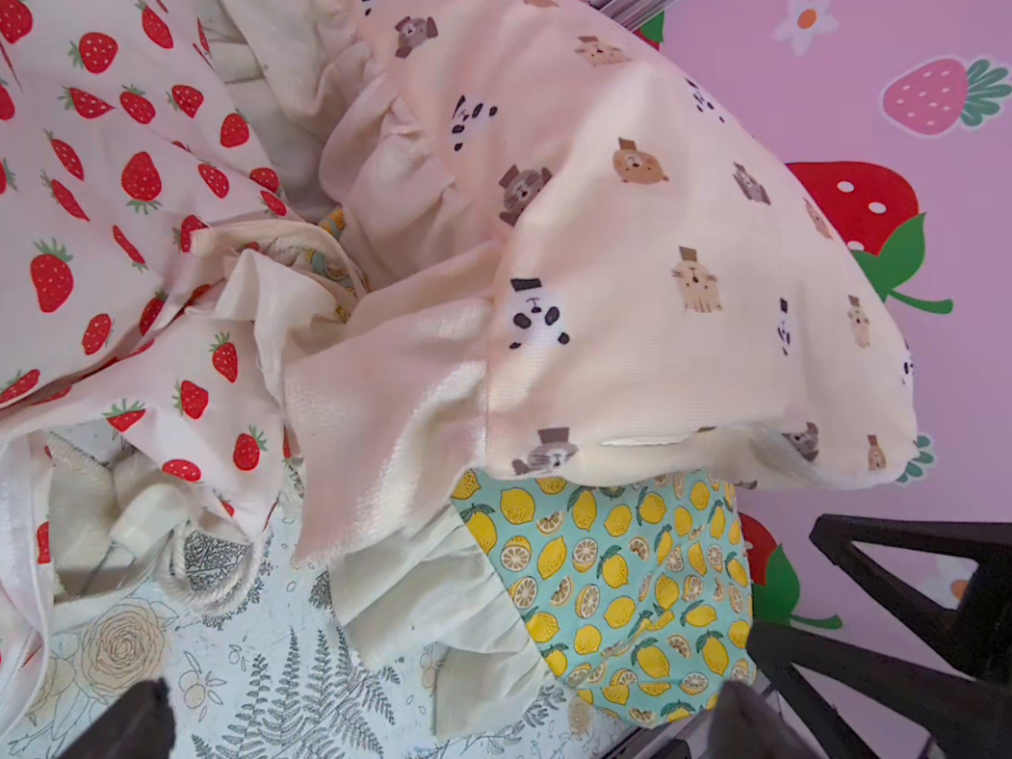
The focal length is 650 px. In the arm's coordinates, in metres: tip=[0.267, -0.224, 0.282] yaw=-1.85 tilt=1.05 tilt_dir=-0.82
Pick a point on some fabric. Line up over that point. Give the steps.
Fabric: pixel (620, 567)
Where the gripper would land: (50, 638)
Offset right in the image ≈ 0.292 m
Offset up in the image ≈ 0.030 m
Image right, in the arm's axes = (cos(yaw), sin(yaw)) = (cos(-1.85), sin(-1.85)) = (-0.276, -0.961)
Image up, in the arm's axes = (-sin(yaw), cos(yaw)) = (0.961, -0.276)
Move = offset right × image right + offset up × image up = 0.292 × (-0.276, -0.961) + 0.030 × (0.961, -0.276) = (-0.052, -0.289) m
Target = tip + move = (0.267, -0.224) + (-0.052, -0.289) = (0.215, -0.513) m
Distance to move = √((-0.052)² + (-0.289)²) = 0.294 m
Lined up before the move (within 0.02 m)? 0.294 ≥ 0.02, so no
